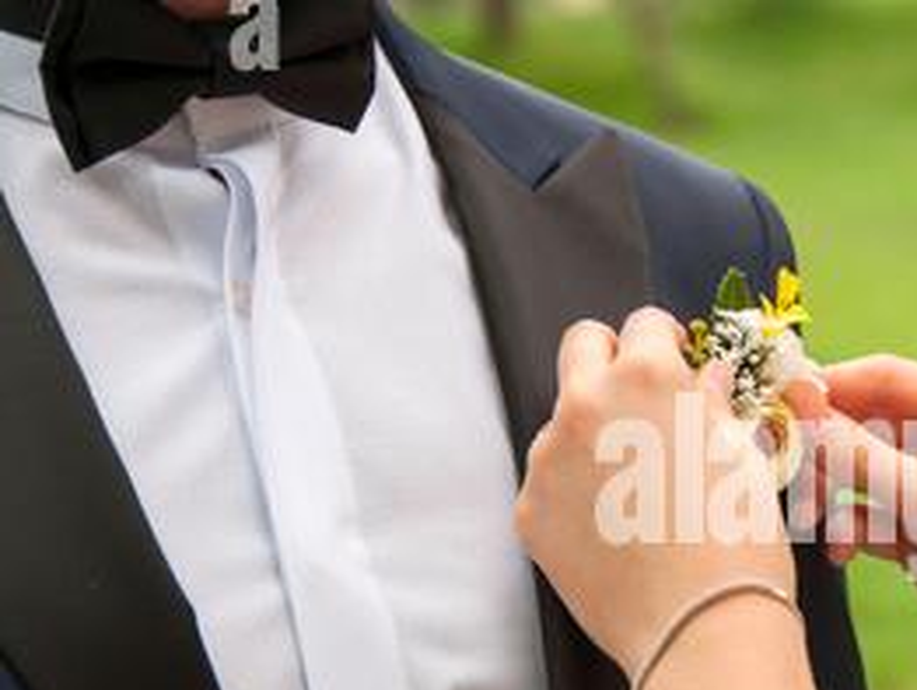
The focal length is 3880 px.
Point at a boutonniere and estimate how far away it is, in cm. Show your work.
Location: (761, 362)
Opposite edges: (740, 271), (792, 478)
Size in pixels = √((792 - 740)² + (478 - 271)²) = 213 px
Actual size ≈ 7.8 cm
Distance from the camera = focal length · actual size / size in pixels = 3880 · 7.8 / 213 = 142.1 cm
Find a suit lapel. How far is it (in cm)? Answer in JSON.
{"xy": [530, 316], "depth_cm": 145.6}
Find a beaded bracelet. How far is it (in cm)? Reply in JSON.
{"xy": [684, 621], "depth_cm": 129.7}
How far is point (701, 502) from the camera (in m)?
1.316
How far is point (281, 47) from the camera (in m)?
1.427
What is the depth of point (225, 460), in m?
1.393
